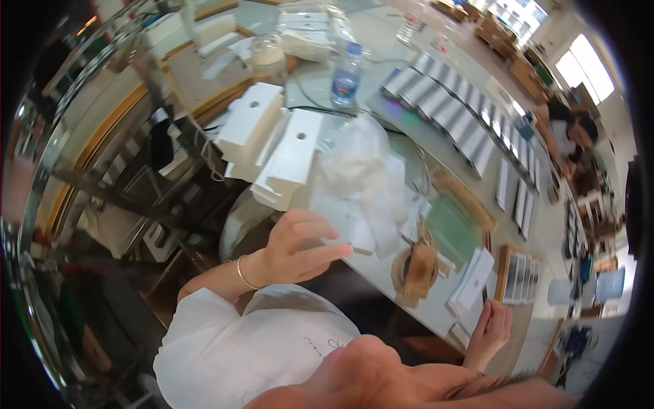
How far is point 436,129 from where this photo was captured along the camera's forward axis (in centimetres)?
37.1

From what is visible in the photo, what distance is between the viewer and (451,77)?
16.17 inches

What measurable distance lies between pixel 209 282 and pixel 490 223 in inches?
24.28

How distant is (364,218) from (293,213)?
190 millimetres

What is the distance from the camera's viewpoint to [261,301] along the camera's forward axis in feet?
1.56

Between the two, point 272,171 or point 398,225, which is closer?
point 272,171

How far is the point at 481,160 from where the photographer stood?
339 mm

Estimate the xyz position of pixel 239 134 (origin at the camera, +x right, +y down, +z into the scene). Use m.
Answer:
(-0.142, -0.119, 0.316)

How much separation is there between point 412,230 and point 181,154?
61.3cm

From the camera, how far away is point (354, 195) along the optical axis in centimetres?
39.8

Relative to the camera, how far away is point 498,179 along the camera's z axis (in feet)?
1.13

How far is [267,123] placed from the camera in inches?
14.32

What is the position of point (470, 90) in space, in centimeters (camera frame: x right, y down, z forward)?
(40.5, -32.2, 41.0)

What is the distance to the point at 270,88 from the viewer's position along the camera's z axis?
1.142 ft

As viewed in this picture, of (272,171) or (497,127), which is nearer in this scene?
(272,171)

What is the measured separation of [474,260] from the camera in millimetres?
393

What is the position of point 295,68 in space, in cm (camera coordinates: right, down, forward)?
(-8.1, -38.7, 49.2)

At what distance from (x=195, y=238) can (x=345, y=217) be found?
90.8cm

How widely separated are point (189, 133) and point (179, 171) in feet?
0.40

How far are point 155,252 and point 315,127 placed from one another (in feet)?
2.84
